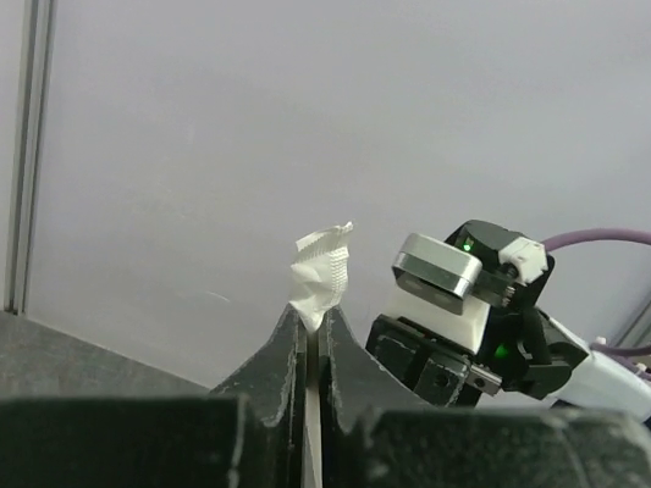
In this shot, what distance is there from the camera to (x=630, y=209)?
0.721 m

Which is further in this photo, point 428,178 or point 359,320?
point 359,320

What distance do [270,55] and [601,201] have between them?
21.14 inches

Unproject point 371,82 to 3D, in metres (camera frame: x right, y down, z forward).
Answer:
(0.066, -0.232, 0.689)

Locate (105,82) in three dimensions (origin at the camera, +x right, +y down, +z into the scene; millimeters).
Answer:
(-336, -247, 727)

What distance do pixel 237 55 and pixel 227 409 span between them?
0.727 m

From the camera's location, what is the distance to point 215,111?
0.727m

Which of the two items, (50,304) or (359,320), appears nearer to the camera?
(359,320)

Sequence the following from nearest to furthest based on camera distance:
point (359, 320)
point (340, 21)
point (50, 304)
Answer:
point (340, 21) < point (359, 320) < point (50, 304)

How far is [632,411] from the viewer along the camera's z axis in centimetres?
48.1

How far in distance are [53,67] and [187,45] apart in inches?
8.68

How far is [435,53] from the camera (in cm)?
66.7

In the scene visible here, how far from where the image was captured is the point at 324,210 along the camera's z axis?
0.768 metres

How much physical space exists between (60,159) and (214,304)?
13.84 inches

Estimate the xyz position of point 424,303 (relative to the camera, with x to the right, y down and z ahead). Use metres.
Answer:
(0.058, 0.035, 0.283)

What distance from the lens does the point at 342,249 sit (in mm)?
118

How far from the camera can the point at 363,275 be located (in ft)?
2.635

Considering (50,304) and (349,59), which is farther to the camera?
(50,304)

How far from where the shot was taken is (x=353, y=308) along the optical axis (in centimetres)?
82.9

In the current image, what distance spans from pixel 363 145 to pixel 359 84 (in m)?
0.088

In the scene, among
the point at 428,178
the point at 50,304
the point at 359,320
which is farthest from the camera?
the point at 50,304

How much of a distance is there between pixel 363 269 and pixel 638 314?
468mm

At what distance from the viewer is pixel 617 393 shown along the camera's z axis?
0.459 m
